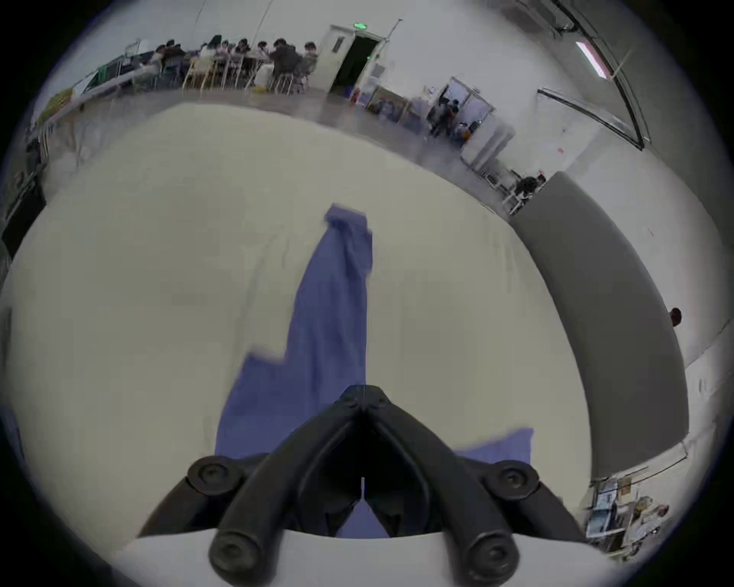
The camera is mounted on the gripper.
The nearer to the camera, of the spot at (x=422, y=151) and the spot at (x=332, y=261), is the spot at (x=332, y=261).
In camera coordinates, the spot at (x=343, y=124) has a depth of 102 inches.
Comparing the spot at (x=477, y=371) and the spot at (x=220, y=384), the more distant object is the spot at (x=477, y=371).
Of the spot at (x=461, y=412) and the spot at (x=186, y=284), nearest the camera position is the spot at (x=186, y=284).
distance from the spot at (x=186, y=284) to the spot at (x=422, y=151) is roughly 176 inches
